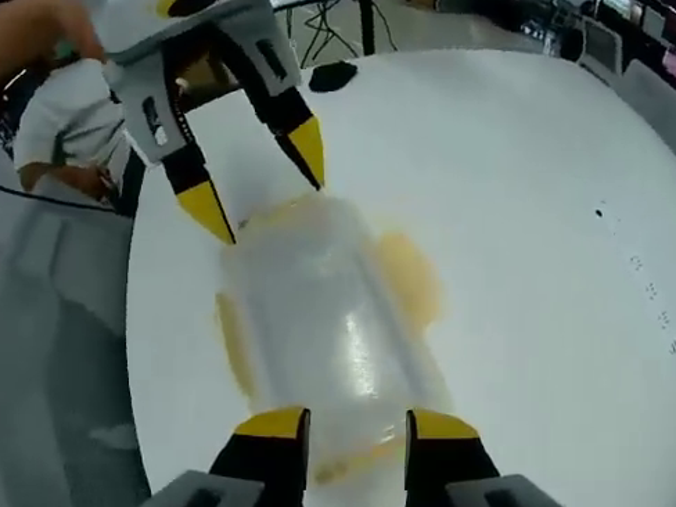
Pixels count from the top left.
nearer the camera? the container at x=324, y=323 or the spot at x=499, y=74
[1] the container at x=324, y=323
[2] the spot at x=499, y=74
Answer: [1]
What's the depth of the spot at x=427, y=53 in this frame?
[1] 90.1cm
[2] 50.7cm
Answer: [2]
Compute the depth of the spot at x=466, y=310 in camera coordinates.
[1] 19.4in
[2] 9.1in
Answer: [2]
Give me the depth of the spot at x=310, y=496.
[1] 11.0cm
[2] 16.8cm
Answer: [2]
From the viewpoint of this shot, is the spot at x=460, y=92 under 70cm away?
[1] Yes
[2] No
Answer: [1]
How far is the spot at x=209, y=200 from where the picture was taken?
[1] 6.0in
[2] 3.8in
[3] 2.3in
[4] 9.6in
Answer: [1]
